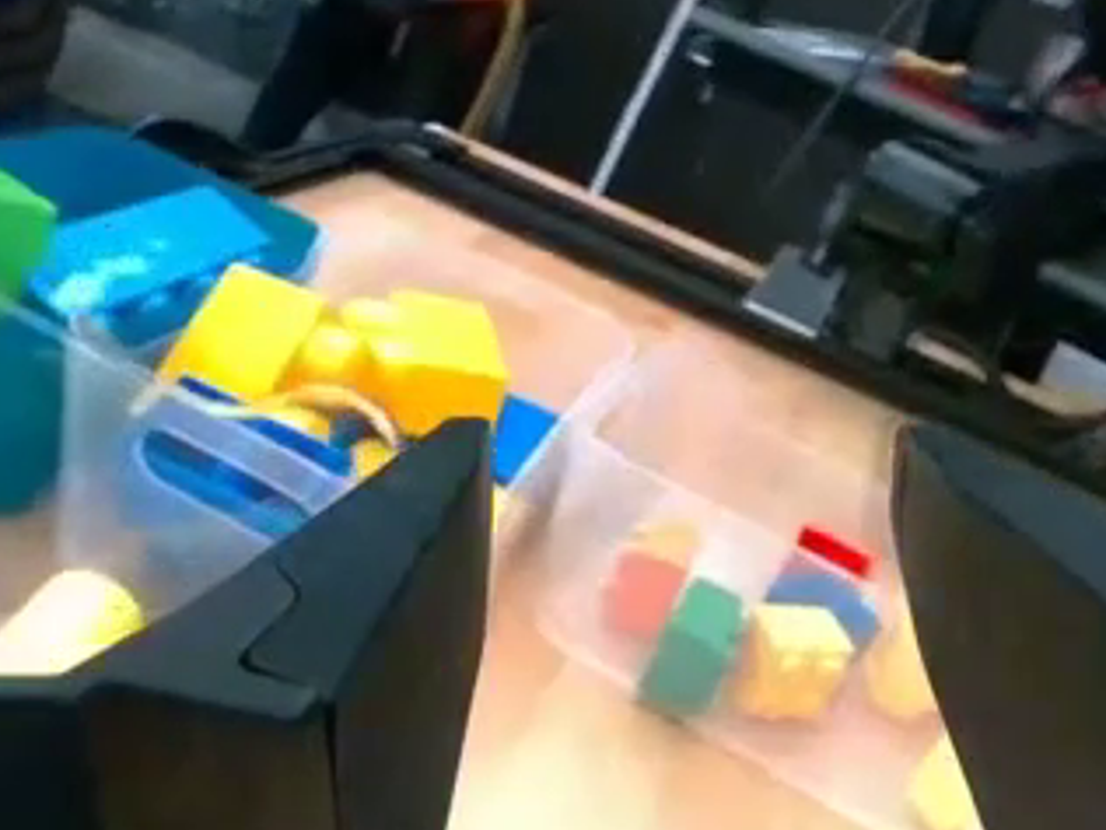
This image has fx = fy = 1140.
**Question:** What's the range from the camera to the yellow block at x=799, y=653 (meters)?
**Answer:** roughly 0.357m

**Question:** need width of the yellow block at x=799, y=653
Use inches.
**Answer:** roughly 1.3in

